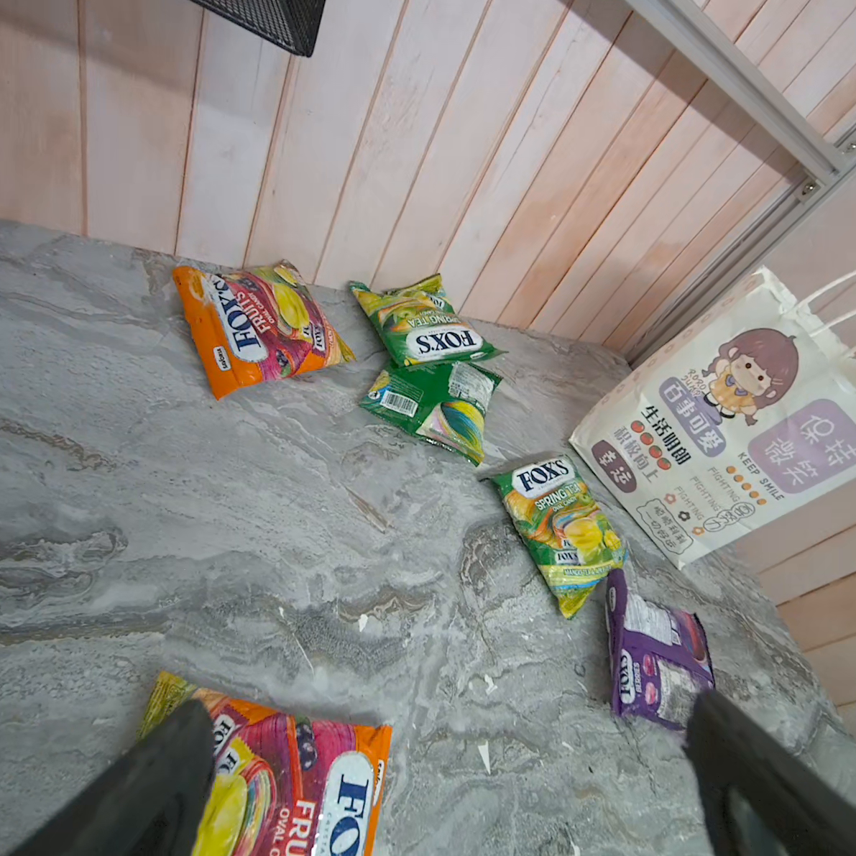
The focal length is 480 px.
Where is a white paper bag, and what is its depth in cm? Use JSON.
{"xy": [748, 420], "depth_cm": 51.3}
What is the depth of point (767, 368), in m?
0.485
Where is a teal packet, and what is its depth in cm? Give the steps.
Position in the image: (432, 399)
Opposite edges: (383, 370), (483, 418)
Span in the image = √((483 - 383)² + (418 - 370)²) = 111 px
True span ≈ 11.8 cm
Distance = focal length × true span / span in the image = 480 × 11.8 / 111 = 51.0 cm
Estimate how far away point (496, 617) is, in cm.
44.0
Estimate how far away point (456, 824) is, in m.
0.332
